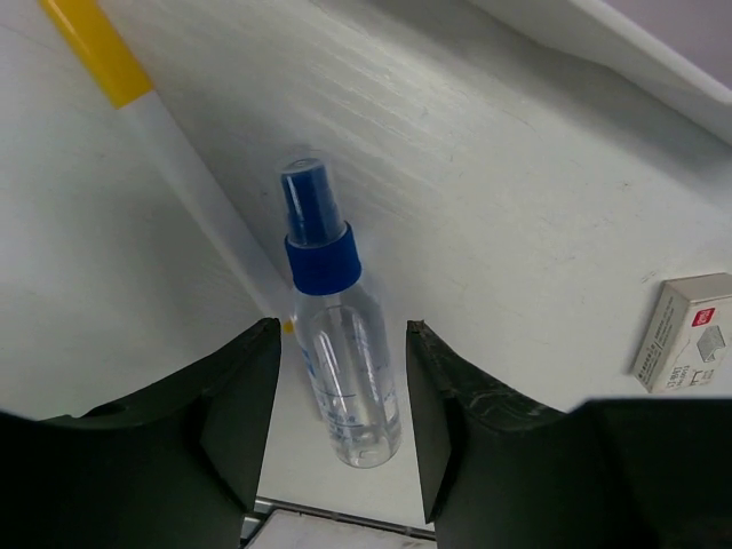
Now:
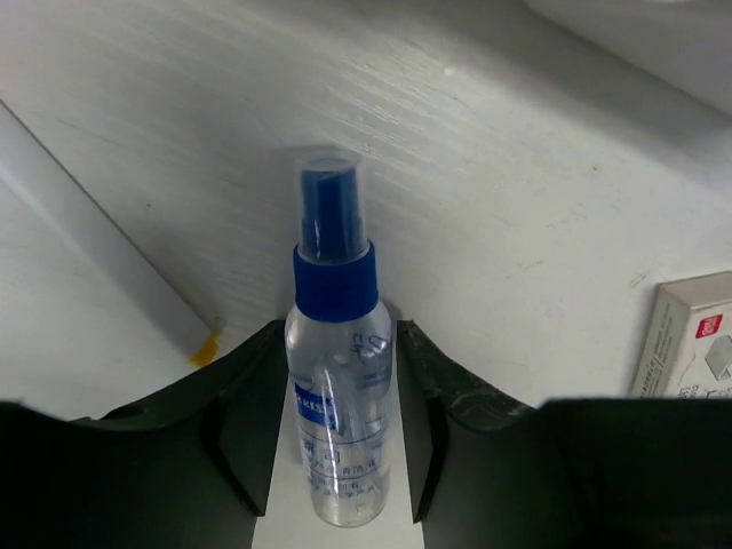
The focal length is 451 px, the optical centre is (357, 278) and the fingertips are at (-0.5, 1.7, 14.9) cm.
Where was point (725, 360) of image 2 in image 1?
[712, 346]
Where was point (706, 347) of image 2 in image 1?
[699, 334]
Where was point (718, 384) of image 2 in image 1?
[704, 366]
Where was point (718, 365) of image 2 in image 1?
[707, 349]
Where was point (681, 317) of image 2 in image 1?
[681, 309]
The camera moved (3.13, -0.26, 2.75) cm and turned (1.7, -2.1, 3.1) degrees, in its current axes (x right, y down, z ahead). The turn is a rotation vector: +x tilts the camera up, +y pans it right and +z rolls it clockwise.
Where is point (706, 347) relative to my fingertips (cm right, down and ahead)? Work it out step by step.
In image 1: (699, 334)
Lens distortion: small
Corrected for the turn = (699, 334) rotated by (-1.7, 2.1, -3.1) degrees = (730, 330)
Parallax in x = 730 - 706 = 24 px
Pixels from centre = 730 - 357 = 373 px
Depth = (focal length * move right - pixels from centre * move ahead) / parallax = (451 * 3.13 - 373 * 2.75) / 24 = (1411.63 - 1025.75) / 24 = 385.88 / 24 = 16.1 cm
Right of the camera: about 12.6 cm
Down from the camera: about 2.4 cm
Offset = (right, down, depth) - fingertips = (12.6, 2.4, 16.1) - (-0.5, 1.7, 14.9) = (13.1, 0.7, 1.2) cm
Would closing now pinch that exact spot? no
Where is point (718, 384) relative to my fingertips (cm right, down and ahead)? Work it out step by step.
In image 1: (704, 366)
Lens distortion: small
Corrected for the turn = (704, 366) rotated by (-1.7, 2.1, -3.1) degrees = (738, 363)
Parallax in y = 363 - 384 = -21 px
Pixels from centre = 363 - 278 = 85 px
Depth = (focal length * move down - pixels from centre * move ahead) / parallax = (451 * (-0.26) - 85 * 2.75) / (-21) = (-117.26 - 233.75) / (-21) = -351.01 / (-21) = 16.7 cm
Right of the camera: about 13.6 cm
Down from the camera: about 4.0 cm
Offset = (right, down, depth) - fingertips = (13.6, 4.0, 16.7) - (-0.5, 1.7, 14.9) = (14.1, 2.3, 1.8) cm
Would closing now pinch that exact spot? no
